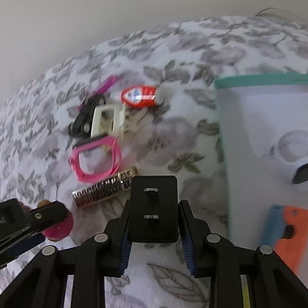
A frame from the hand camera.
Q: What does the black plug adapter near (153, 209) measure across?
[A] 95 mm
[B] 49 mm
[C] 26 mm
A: [C]
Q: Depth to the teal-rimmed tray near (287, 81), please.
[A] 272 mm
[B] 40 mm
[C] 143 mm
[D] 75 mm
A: [C]
